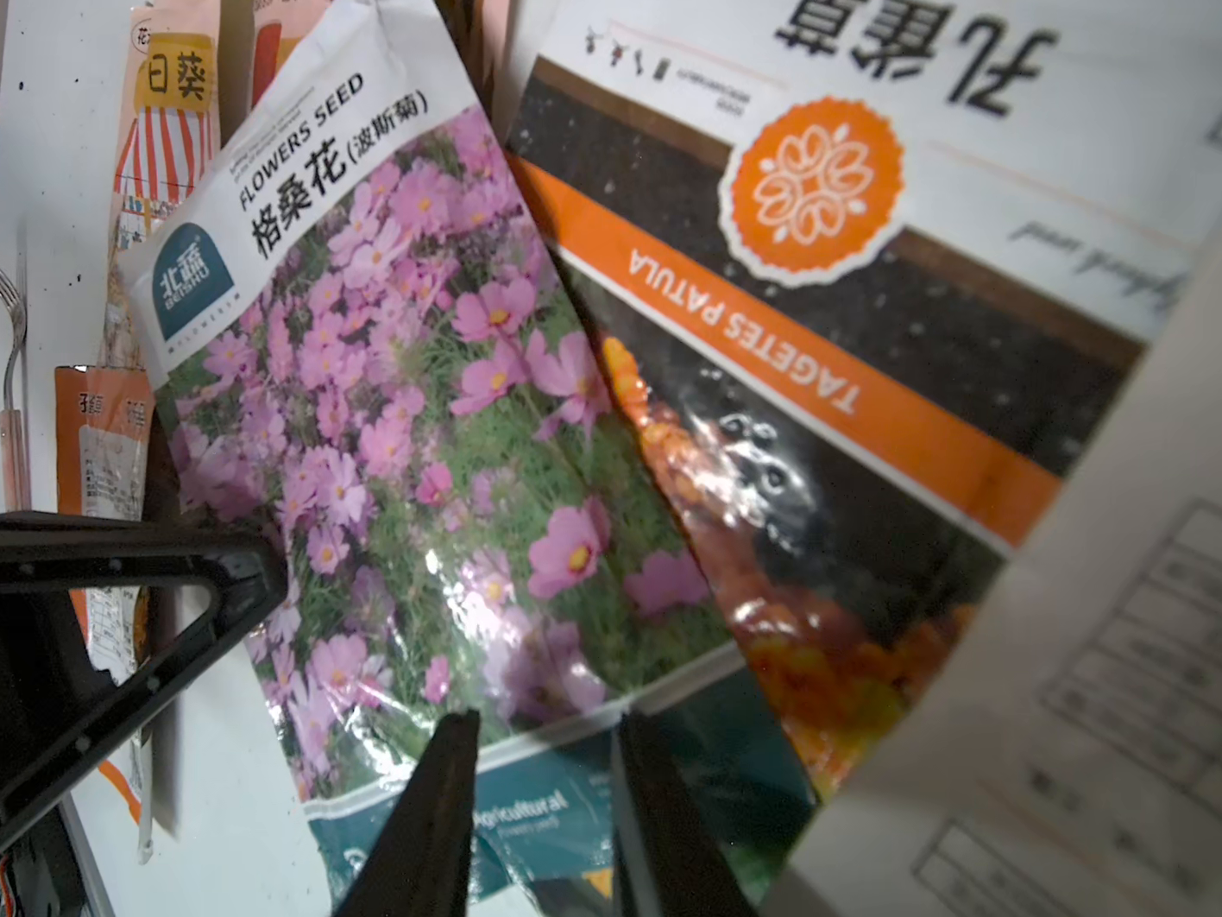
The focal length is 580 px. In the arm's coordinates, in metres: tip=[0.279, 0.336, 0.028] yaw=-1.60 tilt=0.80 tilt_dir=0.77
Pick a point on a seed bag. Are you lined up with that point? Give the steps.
Seed bag: pixel (386, 406)
Where the gripper would land, going straight down: (558, 727)
Offset right in the image ≈ -0.037 m
Offset up in the image ≈ 0.052 m
Image right, in the arm's axes = (cos(yaw), sin(yaw)) = (cos(-1.60), sin(-1.60)) = (-0.029, -1.000)
Image up, in the arm's axes = (-sin(yaw), cos(yaw)) = (1.000, -0.029)
Move = offset right × image right + offset up × image up = -0.037 × (-0.029, -1.000) + 0.052 × (1.000, -0.029) = (0.053, 0.035) m
New position = tip + move = (0.279, 0.336) + (0.053, 0.035) = (0.332, 0.371) m
Length of the move = √(0.053² + 0.035²) = 0.064 m
Lined up (within 0.02 m)? 0.064 ≥ 0.02, so no
